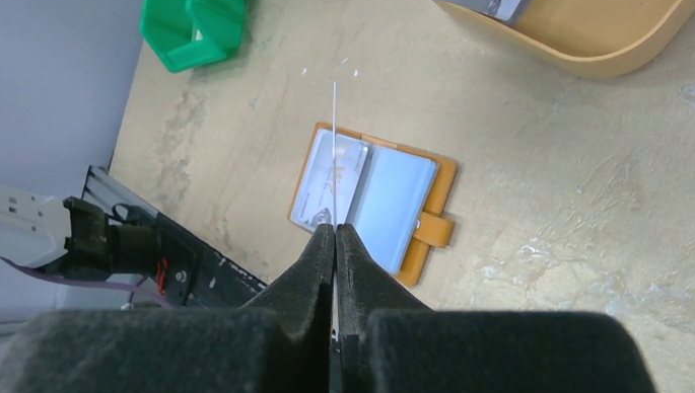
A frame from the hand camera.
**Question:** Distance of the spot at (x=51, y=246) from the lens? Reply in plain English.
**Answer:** The spot at (x=51, y=246) appears at a camera distance of 44.3 cm.

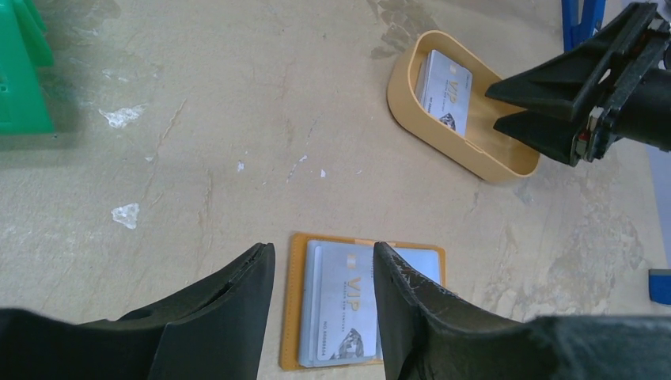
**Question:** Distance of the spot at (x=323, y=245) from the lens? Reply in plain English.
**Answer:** The spot at (x=323, y=245) appears at a camera distance of 27.2 cm.

